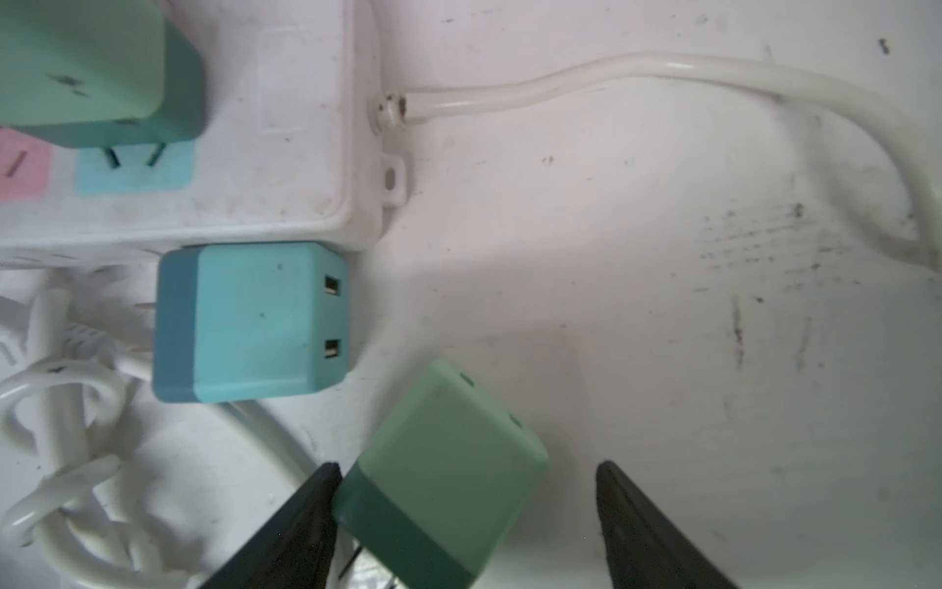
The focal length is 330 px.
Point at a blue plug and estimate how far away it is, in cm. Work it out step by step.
Pixel: (249, 322)
Opposite edges: (247, 243), (252, 399)
Size in the image = sqrt((252 - 247)^2 + (399 - 243)^2) = 156 px
Physical size ≈ 4.0 cm
Depth = focal length * physical size / size in the image = 330 * 4.0 / 156 = 8.5 cm
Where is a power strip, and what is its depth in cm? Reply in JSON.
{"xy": [285, 152], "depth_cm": 9.0}
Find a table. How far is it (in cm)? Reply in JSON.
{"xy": [663, 306], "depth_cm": 11.0}
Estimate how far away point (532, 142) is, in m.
0.117
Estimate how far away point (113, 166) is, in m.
0.093
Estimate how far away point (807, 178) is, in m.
0.112
